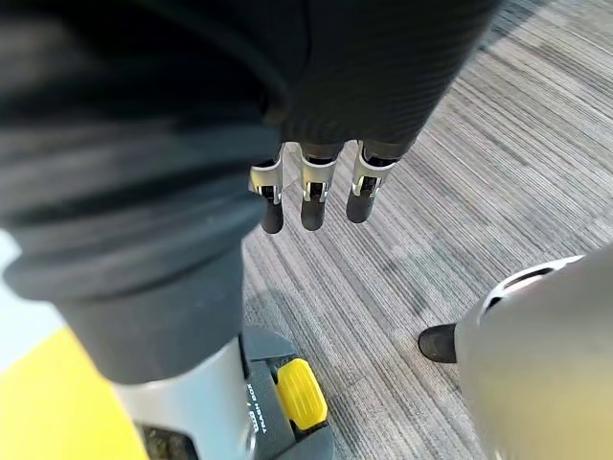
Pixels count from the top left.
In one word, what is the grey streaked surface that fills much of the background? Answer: Floor
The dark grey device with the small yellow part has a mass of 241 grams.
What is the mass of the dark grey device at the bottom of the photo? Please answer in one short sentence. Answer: The mass of the device is 241 grams.
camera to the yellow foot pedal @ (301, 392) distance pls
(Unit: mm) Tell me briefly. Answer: That's 542 mm.
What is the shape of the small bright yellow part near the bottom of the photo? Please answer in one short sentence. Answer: It is roughly a rectangle with rounded corners.
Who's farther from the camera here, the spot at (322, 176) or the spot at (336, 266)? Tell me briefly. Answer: It would be the spot at (336, 266).
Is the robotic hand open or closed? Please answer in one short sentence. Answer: The robotic hand is open.
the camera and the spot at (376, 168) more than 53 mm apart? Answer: yes
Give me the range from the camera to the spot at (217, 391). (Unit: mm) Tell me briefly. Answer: About 67 mm.
